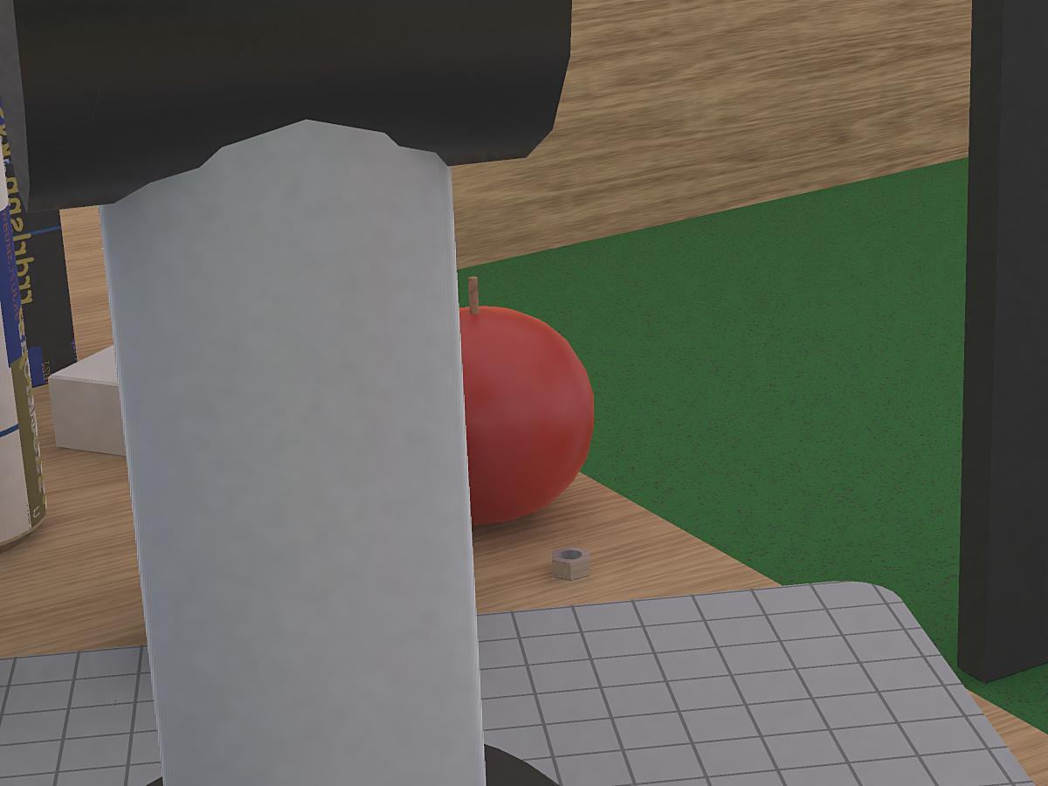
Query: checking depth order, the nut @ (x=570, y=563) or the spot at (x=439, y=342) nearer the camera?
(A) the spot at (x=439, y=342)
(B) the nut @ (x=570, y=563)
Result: (A)
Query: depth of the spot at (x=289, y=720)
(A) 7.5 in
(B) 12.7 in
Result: (B)
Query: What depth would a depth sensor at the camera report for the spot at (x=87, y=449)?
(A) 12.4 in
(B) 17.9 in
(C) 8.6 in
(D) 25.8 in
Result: (D)
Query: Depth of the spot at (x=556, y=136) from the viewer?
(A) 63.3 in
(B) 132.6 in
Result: (B)
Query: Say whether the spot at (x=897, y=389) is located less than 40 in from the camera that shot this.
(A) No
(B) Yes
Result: (A)
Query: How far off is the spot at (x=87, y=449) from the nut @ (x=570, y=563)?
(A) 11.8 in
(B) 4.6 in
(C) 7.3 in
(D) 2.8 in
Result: (C)
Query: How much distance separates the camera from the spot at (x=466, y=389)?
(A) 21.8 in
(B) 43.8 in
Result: (A)
